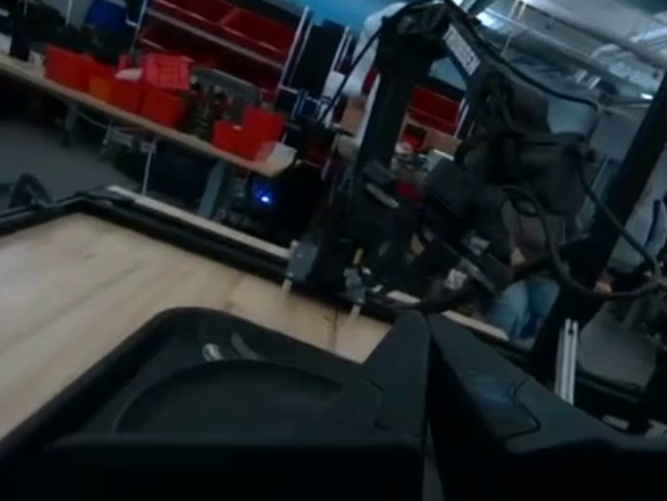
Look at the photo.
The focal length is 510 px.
- which one is more distant the spot at pixel (51, 49) or the spot at pixel (327, 19)
[a] the spot at pixel (327, 19)
[b] the spot at pixel (51, 49)
- [a]
- With the spot at pixel (68, 244) as zero, what's the depth of the spot at pixel (157, 162)?
[a] 499cm
[b] 255cm
- [b]
- distance camera the spot at pixel (78, 283)
[a] 28cm
[b] 14cm
[c] 58cm
- [c]
